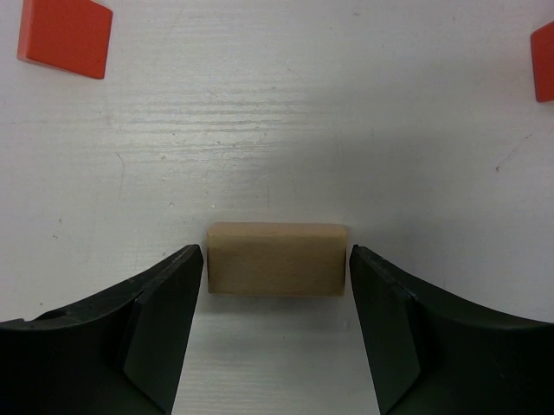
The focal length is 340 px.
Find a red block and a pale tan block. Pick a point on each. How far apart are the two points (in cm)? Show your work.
Red block: pixel (65, 37), depth ≈ 13.6 cm
Pale tan block: pixel (277, 259), depth ≈ 14.3 cm
Gap in the image plane ≈ 12.5 cm
Depth gap = 14.3 − 13.6 = 0.7 cm
Distance = √(gap in the image plane² + depth gap²) = √(12.5² + 0.7²) = 12.5 cm
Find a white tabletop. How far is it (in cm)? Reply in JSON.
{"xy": [277, 130], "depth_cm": 14.9}
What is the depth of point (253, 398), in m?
0.17
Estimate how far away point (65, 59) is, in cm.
13.8
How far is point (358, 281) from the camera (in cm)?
13.2
